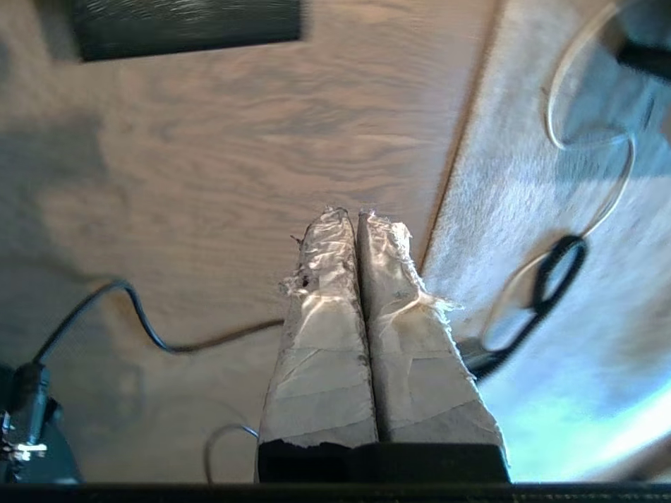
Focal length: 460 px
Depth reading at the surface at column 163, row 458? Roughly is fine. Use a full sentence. Measured from the camera, the surface at column 163, row 458 is 73 cm away.
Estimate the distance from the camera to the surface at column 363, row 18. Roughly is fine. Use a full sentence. The camera sees the surface at column 363, row 18 at a depth of 51 cm.
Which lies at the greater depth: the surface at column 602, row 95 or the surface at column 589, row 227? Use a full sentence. Between the surface at column 589, row 227 and the surface at column 602, row 95, the one that lies farther from the camera is the surface at column 589, row 227.
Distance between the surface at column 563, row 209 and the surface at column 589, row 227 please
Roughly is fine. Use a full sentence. The surface at column 563, row 209 and the surface at column 589, row 227 sit about 12 cm from each other.
